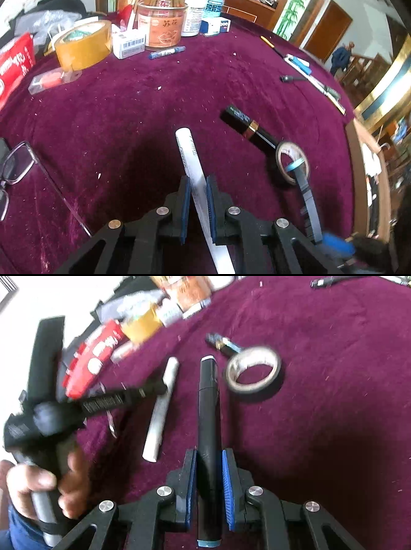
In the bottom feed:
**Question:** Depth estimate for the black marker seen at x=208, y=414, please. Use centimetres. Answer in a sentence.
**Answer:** The black marker seen at x=208, y=414 is at a depth of 13.0 centimetres.

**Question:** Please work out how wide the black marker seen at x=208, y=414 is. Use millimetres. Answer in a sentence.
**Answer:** Edge to edge, the black marker seen at x=208, y=414 spans 16 millimetres.

